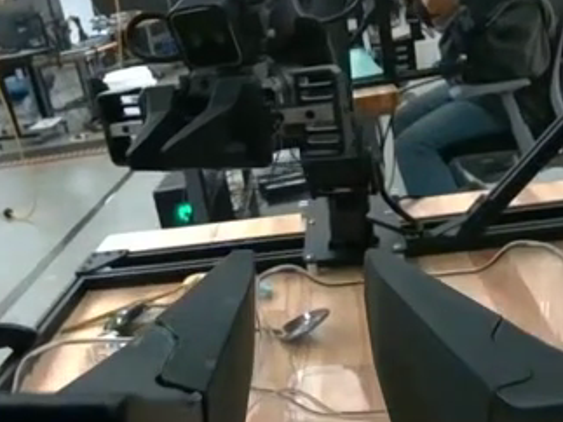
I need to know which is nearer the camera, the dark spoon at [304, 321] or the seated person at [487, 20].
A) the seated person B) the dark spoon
B
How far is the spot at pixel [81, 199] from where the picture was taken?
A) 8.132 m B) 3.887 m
B
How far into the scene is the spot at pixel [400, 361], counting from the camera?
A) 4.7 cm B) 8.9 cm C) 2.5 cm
B
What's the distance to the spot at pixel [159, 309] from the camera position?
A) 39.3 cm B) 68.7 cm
B
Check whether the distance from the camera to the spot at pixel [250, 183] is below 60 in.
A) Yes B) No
B
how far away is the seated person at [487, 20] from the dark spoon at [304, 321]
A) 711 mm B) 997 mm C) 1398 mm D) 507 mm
C
